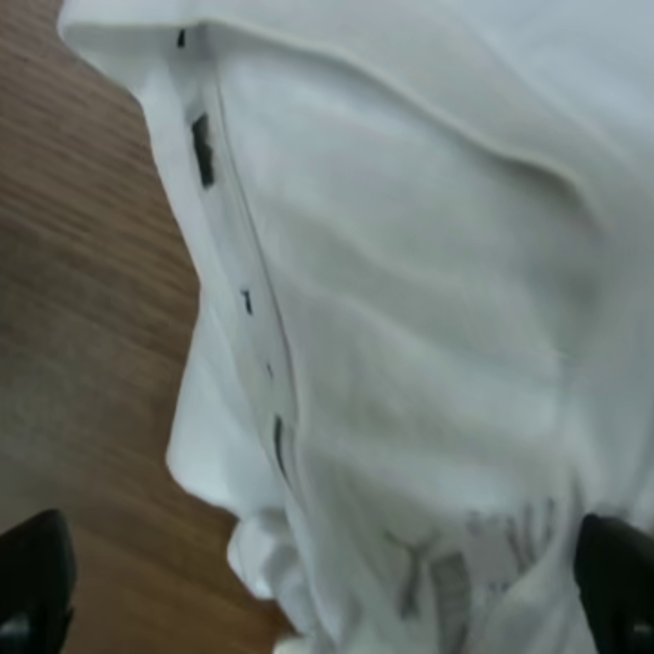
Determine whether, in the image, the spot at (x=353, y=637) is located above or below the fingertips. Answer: below
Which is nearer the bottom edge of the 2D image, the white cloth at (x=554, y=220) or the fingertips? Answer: the fingertips
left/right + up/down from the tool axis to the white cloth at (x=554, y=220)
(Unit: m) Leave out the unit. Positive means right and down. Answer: 0.049, -0.037
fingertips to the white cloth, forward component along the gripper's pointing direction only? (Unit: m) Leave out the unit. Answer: 0.060
